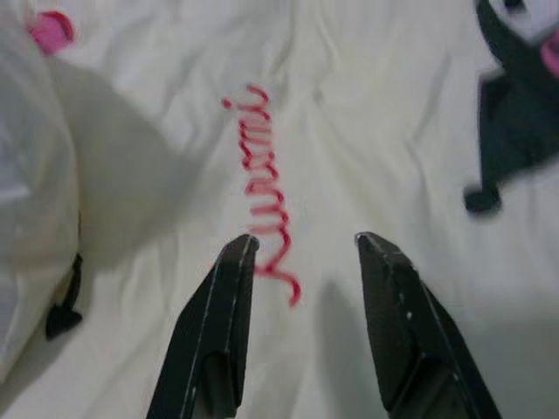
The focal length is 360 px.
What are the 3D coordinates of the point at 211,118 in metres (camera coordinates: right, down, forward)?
(-0.052, -0.066, 0.260)

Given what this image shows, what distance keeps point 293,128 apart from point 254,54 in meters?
0.08

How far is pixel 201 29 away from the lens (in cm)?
30.0

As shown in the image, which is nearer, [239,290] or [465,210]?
[239,290]

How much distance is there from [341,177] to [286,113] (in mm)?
74

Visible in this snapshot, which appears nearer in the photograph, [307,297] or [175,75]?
[307,297]

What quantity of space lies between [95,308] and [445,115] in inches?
9.11

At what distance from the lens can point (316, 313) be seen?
0.17 metres

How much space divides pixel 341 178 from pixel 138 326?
14.0 centimetres

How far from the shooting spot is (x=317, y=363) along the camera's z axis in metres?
0.15

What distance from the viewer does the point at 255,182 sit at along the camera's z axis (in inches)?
8.94

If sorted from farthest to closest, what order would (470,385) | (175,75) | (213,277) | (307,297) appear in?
(175,75) > (307,297) > (213,277) > (470,385)

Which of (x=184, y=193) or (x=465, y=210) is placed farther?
(x=184, y=193)

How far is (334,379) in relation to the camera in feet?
0.49

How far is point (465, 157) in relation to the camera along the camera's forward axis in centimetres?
19.5

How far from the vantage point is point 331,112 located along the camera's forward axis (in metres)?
0.25

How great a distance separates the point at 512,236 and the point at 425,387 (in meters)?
0.13

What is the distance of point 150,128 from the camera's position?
0.26m

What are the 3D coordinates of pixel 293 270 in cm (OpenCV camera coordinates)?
(0.5, 3.2, 18.4)

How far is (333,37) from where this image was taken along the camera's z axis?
0.28 meters

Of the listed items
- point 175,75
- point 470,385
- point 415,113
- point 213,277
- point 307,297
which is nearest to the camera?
point 470,385

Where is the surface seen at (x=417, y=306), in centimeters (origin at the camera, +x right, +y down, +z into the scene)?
(2.8, 2.1, 7.4)

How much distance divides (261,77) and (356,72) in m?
0.07
